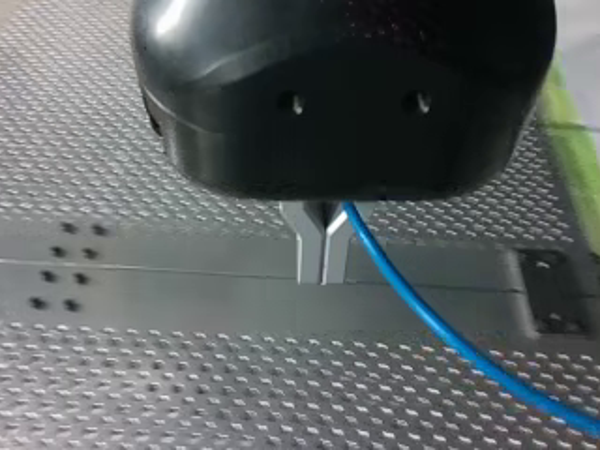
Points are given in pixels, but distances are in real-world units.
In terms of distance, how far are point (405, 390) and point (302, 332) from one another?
3.92 inches

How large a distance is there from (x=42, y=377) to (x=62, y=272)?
108 millimetres

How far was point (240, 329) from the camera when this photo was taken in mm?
499

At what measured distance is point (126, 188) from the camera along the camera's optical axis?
606 mm

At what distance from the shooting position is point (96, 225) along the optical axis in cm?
56.8

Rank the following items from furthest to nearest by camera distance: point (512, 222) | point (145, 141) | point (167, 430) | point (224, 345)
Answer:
point (145, 141) > point (512, 222) > point (224, 345) > point (167, 430)

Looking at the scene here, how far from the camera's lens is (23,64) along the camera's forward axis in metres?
0.75

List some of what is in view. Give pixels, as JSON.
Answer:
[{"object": "blue cable", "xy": [439, 329]}]

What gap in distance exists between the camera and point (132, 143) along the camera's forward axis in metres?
0.66

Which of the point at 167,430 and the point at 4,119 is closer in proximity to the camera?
the point at 167,430

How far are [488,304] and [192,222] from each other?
0.984 ft

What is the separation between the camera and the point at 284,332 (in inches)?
19.71

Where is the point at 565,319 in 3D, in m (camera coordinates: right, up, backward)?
(0.242, -0.087, -0.528)

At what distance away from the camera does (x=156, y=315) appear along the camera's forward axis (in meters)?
0.50

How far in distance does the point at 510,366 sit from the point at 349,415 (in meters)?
0.15

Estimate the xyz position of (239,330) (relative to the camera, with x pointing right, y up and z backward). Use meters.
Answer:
(-0.054, -0.094, -0.498)

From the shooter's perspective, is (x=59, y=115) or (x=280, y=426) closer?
(x=280, y=426)

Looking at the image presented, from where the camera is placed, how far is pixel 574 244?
1.953 ft
